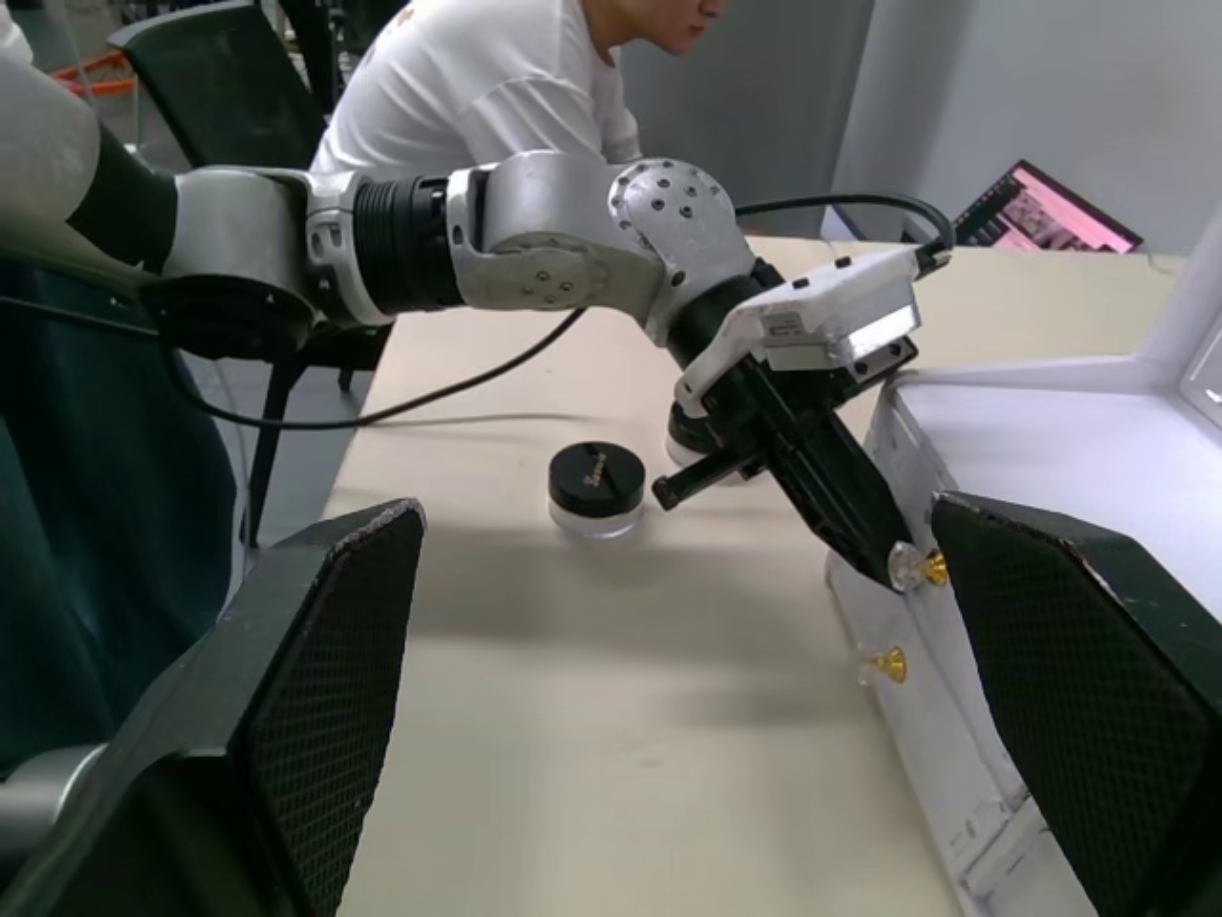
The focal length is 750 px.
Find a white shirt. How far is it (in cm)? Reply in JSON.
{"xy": [464, 85], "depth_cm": 89.1}
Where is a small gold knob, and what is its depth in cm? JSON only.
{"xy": [892, 663], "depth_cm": 29.4}
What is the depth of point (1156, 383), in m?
0.314
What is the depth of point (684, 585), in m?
0.369
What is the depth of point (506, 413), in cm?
47.1
